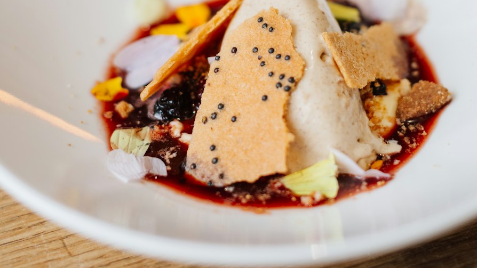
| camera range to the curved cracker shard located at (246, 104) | 33 cm |
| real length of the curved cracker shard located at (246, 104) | 6 cm |
